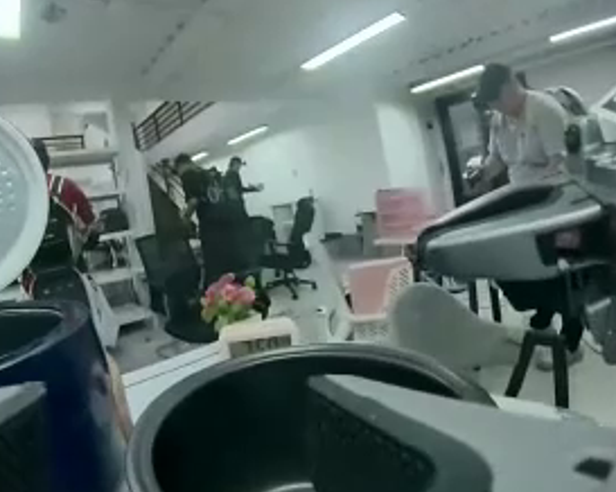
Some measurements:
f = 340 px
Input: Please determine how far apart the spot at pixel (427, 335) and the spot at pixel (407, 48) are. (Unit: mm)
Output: around 4639 mm
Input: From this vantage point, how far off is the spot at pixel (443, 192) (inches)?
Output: around 230.9 in
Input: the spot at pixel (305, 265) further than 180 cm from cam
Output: yep
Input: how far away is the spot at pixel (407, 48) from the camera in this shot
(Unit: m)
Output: around 4.453 m
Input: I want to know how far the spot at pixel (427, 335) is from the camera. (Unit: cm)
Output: around 99.5 cm
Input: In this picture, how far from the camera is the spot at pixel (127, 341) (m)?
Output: around 2.622 m
